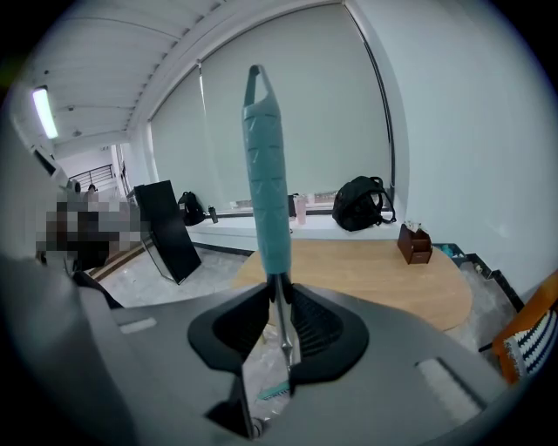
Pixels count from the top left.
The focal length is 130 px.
Input: How far from the camera would you say the spot at (x=380, y=154) is?
Output: 81.4 centimeters or so.
Input: What's the camera depth reading for the teal handle grip @ (x=267, y=175)?
Output: The depth is 7.1 centimeters.
Input: How far is the spot at (x=198, y=206) from where the picture was taken?
Output: Looks like 176.4 centimeters.
Input: Tell me which of the spot at (x=347, y=259) and the spot at (x=183, y=208) sits nearer to the lens.
Output: That would be the spot at (x=347, y=259).
Input: The spot at (x=200, y=215) — depth?
Output: Looks like 179.5 centimeters.
Input: Distance between the teal handle grip @ (x=267, y=175) and the spot at (x=183, y=208) please
Output: Roughly 208.6 centimeters in a straight line.
Input: Could you work out the distance between the spot at (x=198, y=206) and the spot at (x=234, y=129)?
Output: It's about 122.6 centimeters.
